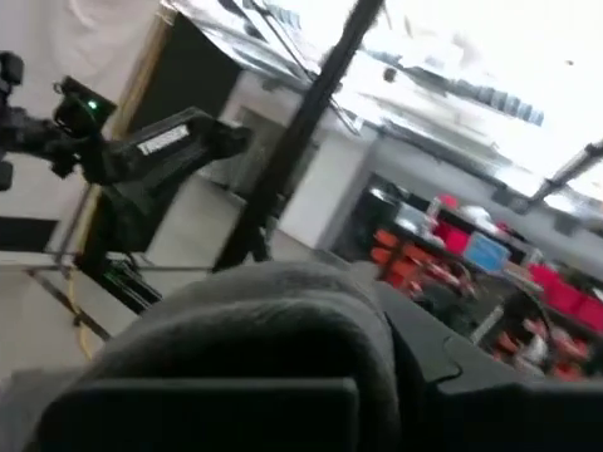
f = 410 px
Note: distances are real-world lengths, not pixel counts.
How far from the point at (532, 433) is the point at (411, 335)?
3.8 cm
Is the point at (532, 433) out past 7 cm from the camera? Reply YES or NO.
NO
Tell me the distance between the point at (123, 426) and the point at (396, 334).
5.1 cm
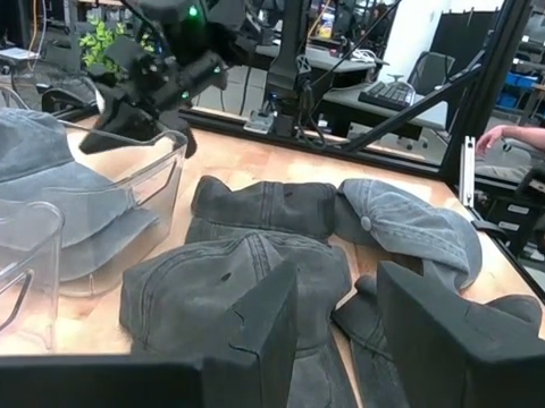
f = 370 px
How far from the point at (59, 150) is the point at (99, 299)?
12.8 cm
Is the point at (59, 150) out past 10 cm from the camera? Reply YES or NO.
YES
Tell me the distance between the point at (501, 289) and the point at (167, 292).
40.3 cm
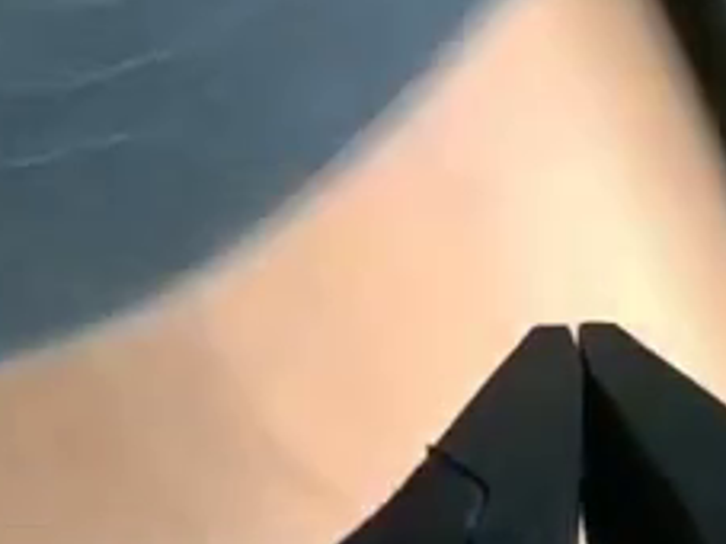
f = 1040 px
How far from the point at (609, 43) is the point at (654, 40)?
1.3 cm
Is the point at (417, 209) out past 30 cm from the camera? Reply YES or NO.
NO
Tell me the distance between the point at (545, 379) and the point at (433, 337).
9.9 cm
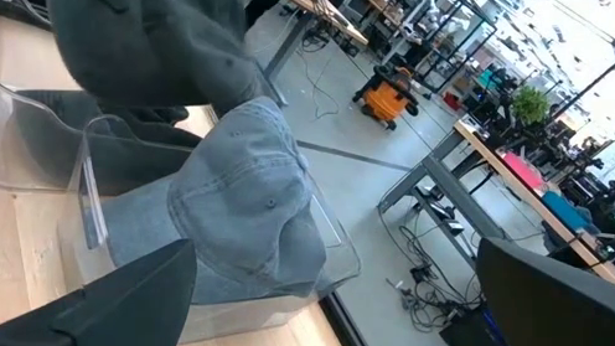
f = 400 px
How far from the point at (494, 285) is the point at (192, 124)?
54.1 cm
Is the point at (406, 320) out past 100 cm from the camera? Reply YES or NO.
YES
Tell me the distance between the point at (424, 225) and the point at (284, 295).
280.5 cm
